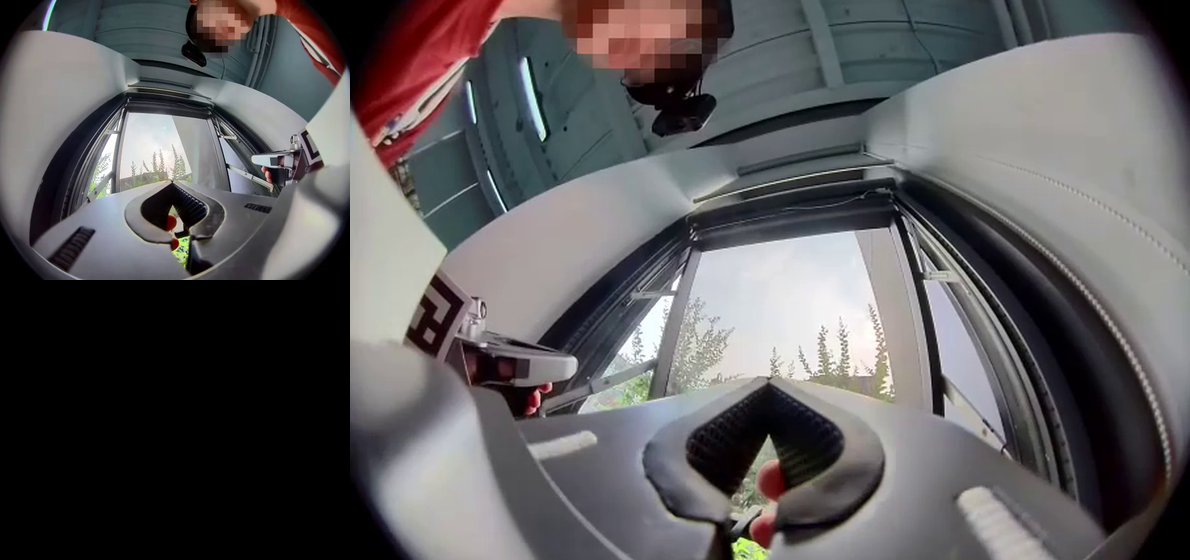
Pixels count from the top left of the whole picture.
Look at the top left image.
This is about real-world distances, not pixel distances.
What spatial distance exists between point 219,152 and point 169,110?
18.86 inches

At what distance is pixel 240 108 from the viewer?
0.452 m

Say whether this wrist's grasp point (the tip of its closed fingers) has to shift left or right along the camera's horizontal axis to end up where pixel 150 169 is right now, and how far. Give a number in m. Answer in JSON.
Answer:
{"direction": "left", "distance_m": 0.132}

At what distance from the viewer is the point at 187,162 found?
491 millimetres

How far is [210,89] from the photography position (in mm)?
735

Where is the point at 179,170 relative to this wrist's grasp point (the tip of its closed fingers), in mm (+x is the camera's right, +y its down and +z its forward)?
(21, 124, 345)

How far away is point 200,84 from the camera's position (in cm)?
91.2

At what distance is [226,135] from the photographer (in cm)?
53.7

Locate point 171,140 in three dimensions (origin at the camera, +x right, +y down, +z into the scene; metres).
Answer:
(-0.016, 0.006, 0.527)

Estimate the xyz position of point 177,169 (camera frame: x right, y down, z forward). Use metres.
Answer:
(0.023, 0.168, 0.457)

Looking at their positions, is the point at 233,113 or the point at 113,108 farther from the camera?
the point at 233,113

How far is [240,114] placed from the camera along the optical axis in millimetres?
456

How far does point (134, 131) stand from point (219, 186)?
0.663 metres

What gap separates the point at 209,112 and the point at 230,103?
0.614 feet

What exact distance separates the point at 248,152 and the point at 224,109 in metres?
0.386

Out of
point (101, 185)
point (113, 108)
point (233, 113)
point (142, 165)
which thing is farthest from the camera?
point (233, 113)

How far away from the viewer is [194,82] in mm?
1072

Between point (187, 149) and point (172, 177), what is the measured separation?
0.203 meters

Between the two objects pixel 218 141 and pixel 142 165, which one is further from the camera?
pixel 218 141

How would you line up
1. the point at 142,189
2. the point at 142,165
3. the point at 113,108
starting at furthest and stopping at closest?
the point at 142,165 > the point at 113,108 > the point at 142,189

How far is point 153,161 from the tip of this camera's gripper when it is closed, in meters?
0.359

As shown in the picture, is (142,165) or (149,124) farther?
(149,124)

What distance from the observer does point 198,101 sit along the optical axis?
2.031 feet

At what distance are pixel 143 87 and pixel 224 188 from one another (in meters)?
0.914

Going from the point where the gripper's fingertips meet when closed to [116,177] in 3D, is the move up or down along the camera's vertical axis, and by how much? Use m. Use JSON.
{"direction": "down", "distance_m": 0.134}

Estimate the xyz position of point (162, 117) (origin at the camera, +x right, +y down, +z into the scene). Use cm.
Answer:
(-8.2, -16.1, 58.8)

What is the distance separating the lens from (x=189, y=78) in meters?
1.044
